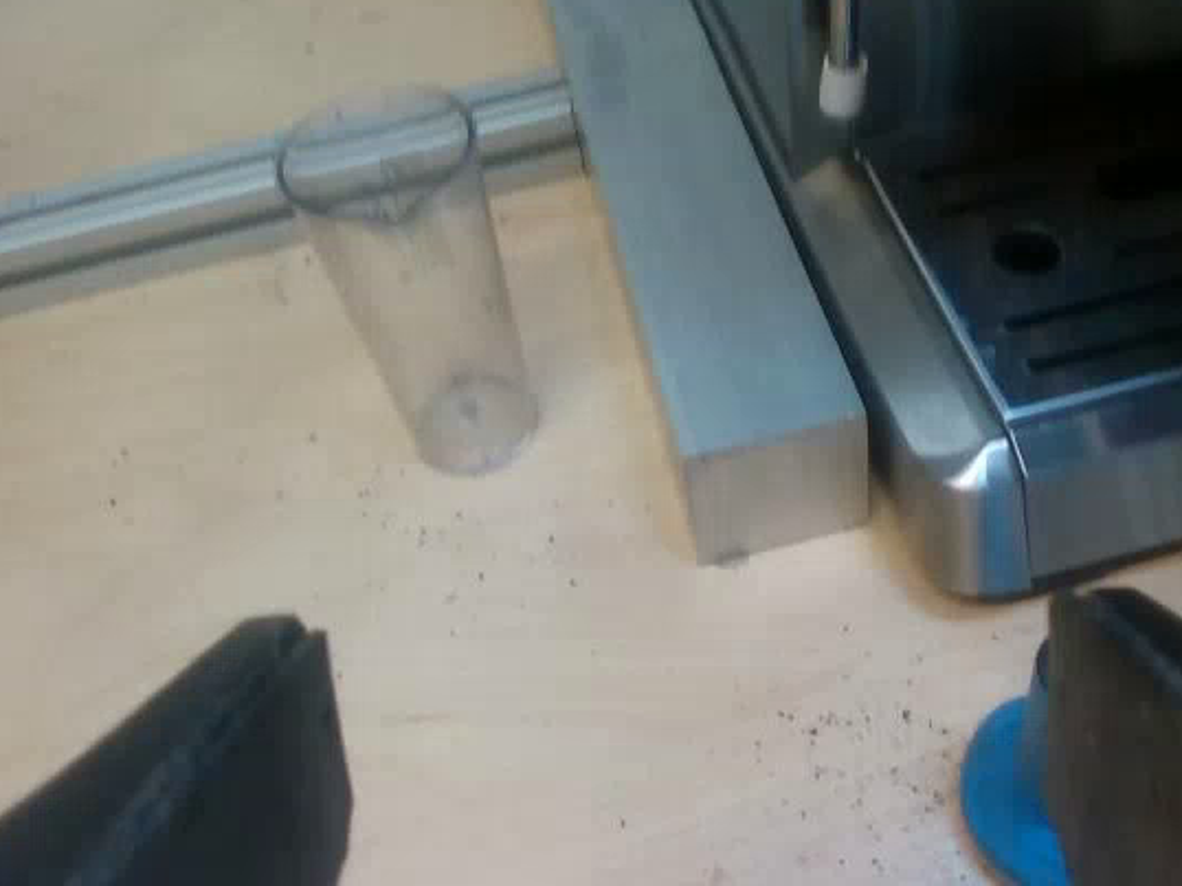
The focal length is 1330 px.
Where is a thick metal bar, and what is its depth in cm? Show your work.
Location: (693, 249)
Opposite edges: (603, 200), (756, 157)
Size in pixels = √((756 − 603)² + (200 − 157)²) = 159 px
True size ≈ 5.0 cm
Depth = focal length × true size ÷ size in pixels = 1330 × 5.0 ÷ 159 = 41.8 cm
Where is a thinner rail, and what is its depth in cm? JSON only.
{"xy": [187, 216], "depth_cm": 48.9}
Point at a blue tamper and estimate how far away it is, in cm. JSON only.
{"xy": [1005, 799], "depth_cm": 31.6}
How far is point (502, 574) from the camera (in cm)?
39.4
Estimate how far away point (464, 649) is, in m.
0.38
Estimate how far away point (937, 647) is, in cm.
36.0
